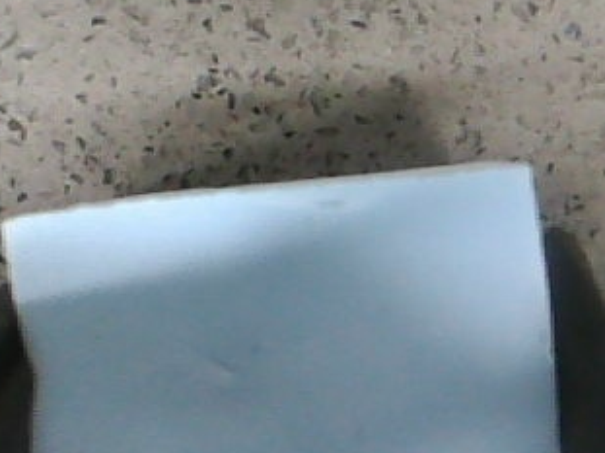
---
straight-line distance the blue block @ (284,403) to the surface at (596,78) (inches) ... 3.5
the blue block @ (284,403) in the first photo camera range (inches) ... 4.1
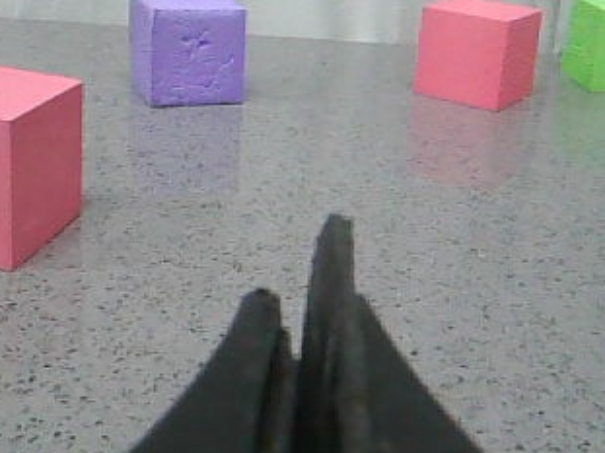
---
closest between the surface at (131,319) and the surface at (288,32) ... surface at (131,319)
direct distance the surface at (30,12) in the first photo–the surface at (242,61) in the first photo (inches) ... 1.5
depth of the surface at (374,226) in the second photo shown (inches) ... 16.8
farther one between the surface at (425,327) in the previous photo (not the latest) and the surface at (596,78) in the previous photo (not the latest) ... surface at (596,78) in the previous photo (not the latest)
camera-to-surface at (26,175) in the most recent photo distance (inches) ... 14.3
